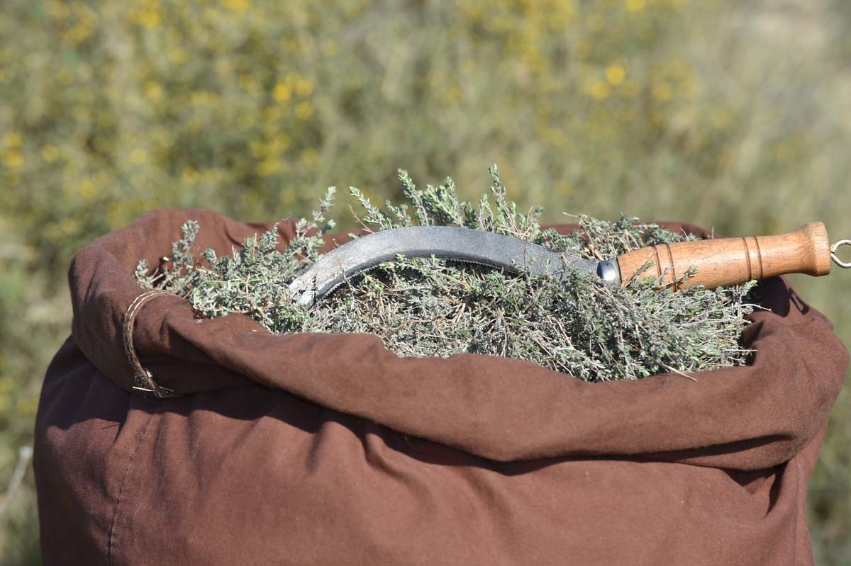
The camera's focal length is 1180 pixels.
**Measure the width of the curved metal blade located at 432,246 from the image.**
roughly 2 centimetres

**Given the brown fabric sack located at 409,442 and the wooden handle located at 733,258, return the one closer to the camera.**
the brown fabric sack

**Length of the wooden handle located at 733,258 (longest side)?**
roughly 13 centimetres

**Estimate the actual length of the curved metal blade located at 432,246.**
roughly 20 centimetres

